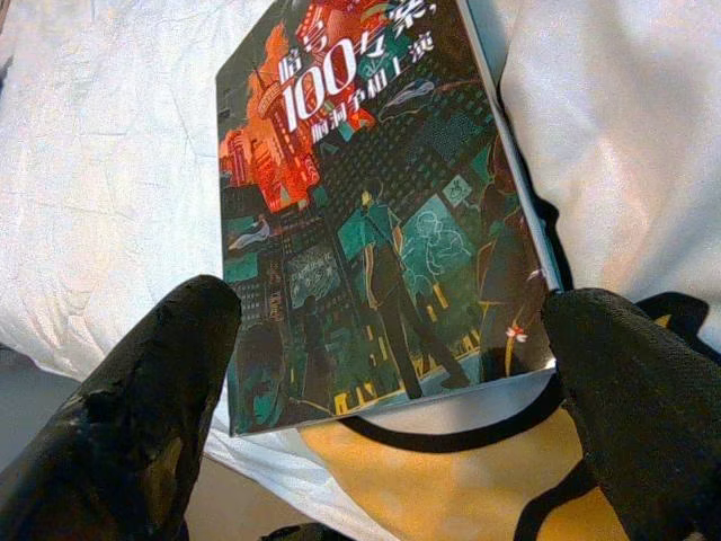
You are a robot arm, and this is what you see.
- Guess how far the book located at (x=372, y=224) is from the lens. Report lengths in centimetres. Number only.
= 16.1
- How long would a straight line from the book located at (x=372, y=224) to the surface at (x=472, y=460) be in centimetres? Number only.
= 8.2
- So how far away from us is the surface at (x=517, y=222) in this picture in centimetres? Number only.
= 12.1
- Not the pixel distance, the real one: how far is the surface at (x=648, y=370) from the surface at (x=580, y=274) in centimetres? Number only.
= 4.9
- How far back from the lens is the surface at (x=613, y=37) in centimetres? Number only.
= 10.3
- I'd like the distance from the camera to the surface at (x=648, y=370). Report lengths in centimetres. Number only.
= 6.9
